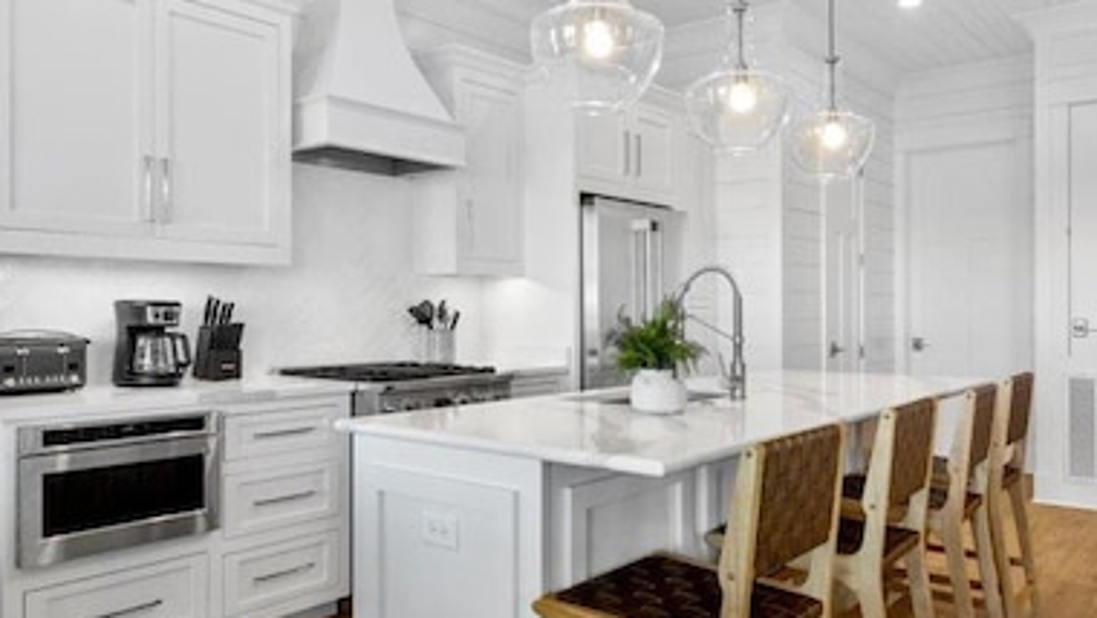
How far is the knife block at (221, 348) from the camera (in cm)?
365.2
